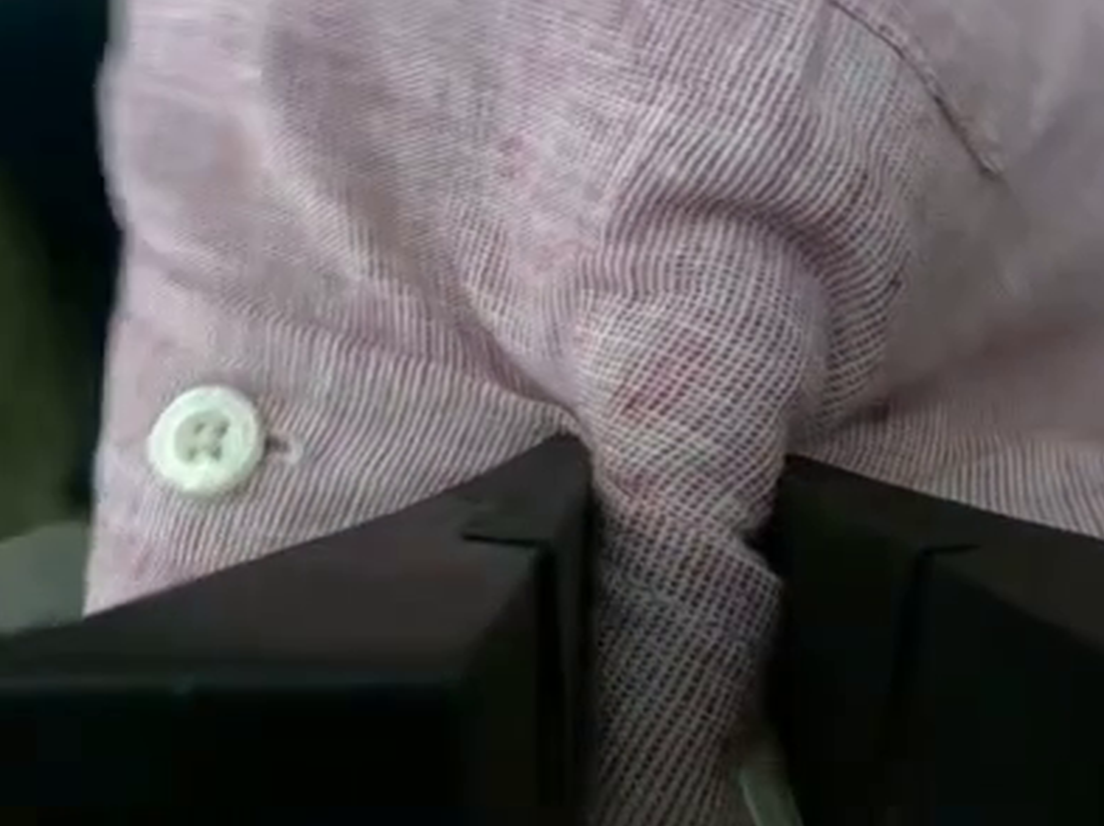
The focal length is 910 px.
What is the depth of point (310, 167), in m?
0.100
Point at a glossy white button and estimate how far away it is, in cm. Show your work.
Position in the image: (206, 436)
Endpoints: (171, 488), (243, 398)
Size in the image = √((243 − 171)² + (488 − 398)²) = 115 px
Real size ≈ 1.3 cm
Distance = focal length × real size ÷ size in the image = 910 × 1.3 ÷ 115 = 10.3 cm
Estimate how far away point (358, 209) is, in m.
0.100
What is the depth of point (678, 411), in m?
0.088
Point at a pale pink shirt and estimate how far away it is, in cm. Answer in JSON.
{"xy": [748, 184], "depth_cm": 8.9}
